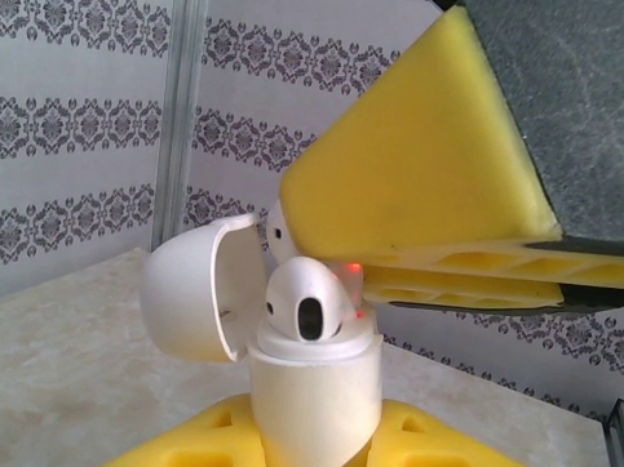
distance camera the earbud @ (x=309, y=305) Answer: Around 7.3 centimetres.
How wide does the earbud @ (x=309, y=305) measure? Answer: Around 1.2 centimetres.
